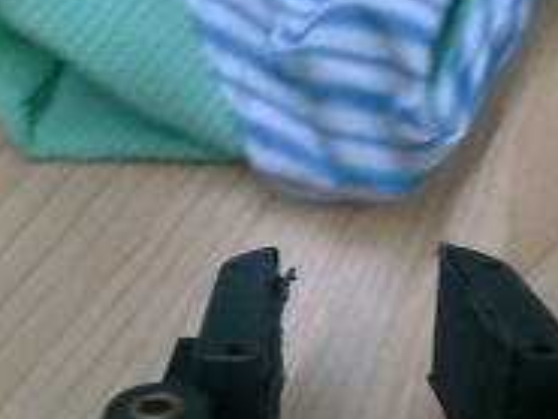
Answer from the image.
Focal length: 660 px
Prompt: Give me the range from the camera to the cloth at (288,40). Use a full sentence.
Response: The depth of the cloth at (288,40) is 5.8in.

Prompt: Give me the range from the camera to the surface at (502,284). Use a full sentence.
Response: The depth of the surface at (502,284) is 3.5in.

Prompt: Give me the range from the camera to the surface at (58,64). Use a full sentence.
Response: The depth of the surface at (58,64) is 6.6in.

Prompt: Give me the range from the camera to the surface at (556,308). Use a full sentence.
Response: The depth of the surface at (556,308) is 5.4in.

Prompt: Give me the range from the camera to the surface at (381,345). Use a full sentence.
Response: The depth of the surface at (381,345) is 5.4in.

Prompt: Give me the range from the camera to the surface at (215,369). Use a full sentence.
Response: The depth of the surface at (215,369) is 2.9in.

